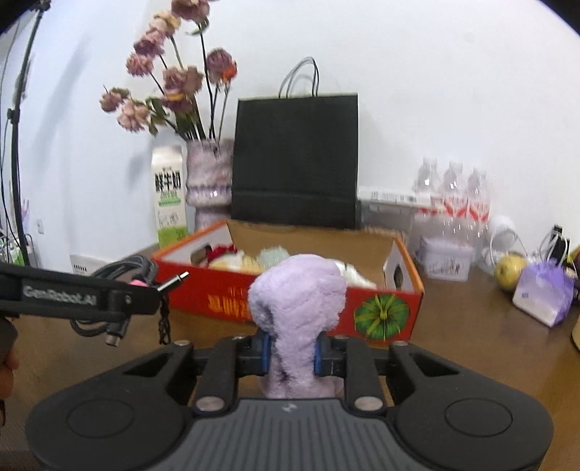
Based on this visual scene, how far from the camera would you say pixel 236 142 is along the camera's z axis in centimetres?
51.3

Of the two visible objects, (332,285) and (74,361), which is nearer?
(332,285)

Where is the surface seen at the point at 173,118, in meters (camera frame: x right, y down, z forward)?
(-0.280, -0.342, 0.536)

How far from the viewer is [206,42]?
536 mm

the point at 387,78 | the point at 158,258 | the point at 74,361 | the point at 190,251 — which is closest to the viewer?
the point at 74,361

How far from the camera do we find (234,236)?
52.8 centimetres

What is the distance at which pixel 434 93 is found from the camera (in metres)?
0.458

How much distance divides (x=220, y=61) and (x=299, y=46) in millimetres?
239

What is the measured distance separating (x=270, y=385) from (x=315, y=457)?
0.068 m

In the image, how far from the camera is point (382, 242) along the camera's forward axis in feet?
1.517

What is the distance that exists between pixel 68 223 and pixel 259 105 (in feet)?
3.492

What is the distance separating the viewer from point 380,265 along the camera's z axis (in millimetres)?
477

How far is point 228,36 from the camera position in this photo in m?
0.519

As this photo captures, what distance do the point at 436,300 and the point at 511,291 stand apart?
185mm

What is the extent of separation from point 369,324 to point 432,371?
207 millimetres

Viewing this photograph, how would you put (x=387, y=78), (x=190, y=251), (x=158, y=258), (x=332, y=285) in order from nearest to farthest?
(x=332, y=285)
(x=158, y=258)
(x=190, y=251)
(x=387, y=78)

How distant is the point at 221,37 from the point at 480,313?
2.816 ft

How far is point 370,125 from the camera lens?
529mm

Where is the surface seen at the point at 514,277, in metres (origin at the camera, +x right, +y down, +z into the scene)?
(0.407, 0.030, 0.364)

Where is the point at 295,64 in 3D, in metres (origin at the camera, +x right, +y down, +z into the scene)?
(0.012, -0.468, 0.517)

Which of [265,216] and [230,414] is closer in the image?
[230,414]

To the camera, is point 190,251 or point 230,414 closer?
point 230,414

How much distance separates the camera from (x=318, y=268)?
11.3 cm
